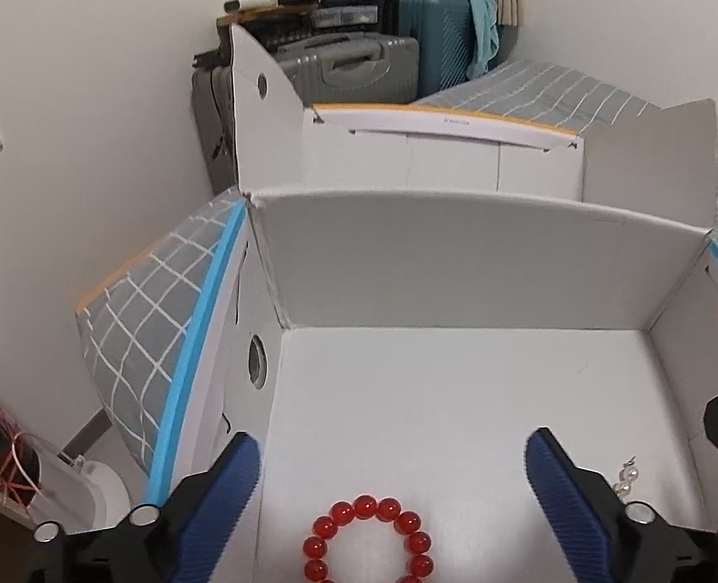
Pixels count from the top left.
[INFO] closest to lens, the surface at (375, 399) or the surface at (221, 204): the surface at (375, 399)
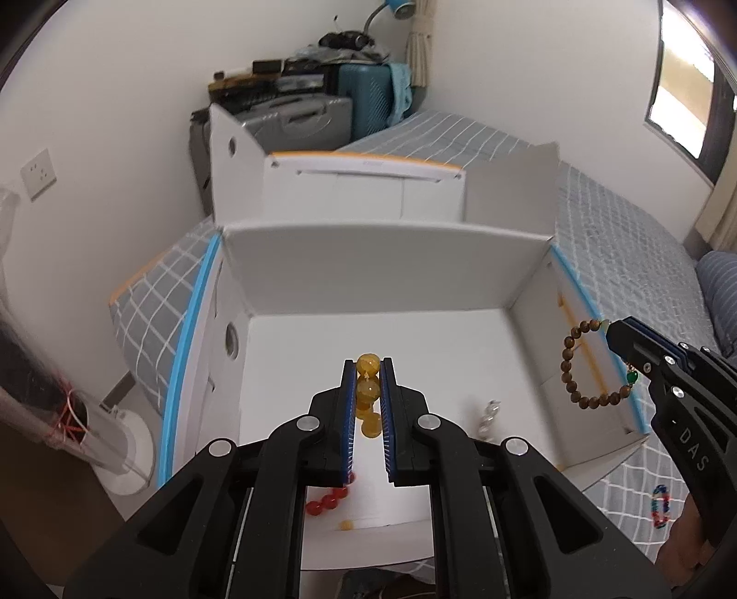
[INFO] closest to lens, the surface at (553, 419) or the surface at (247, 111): the surface at (553, 419)
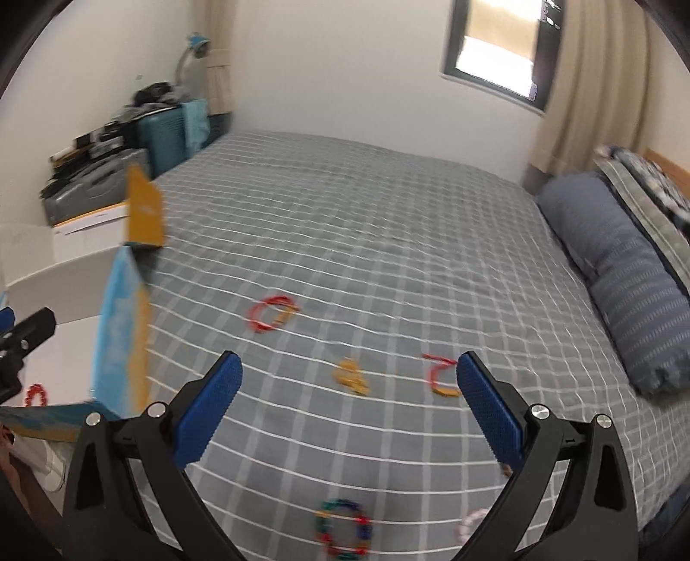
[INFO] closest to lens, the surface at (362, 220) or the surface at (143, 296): the surface at (143, 296)
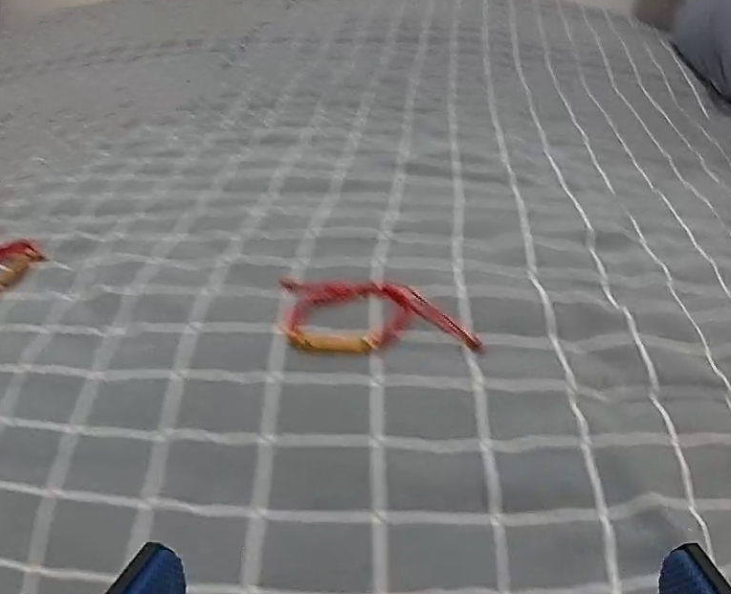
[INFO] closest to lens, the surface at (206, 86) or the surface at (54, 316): the surface at (54, 316)
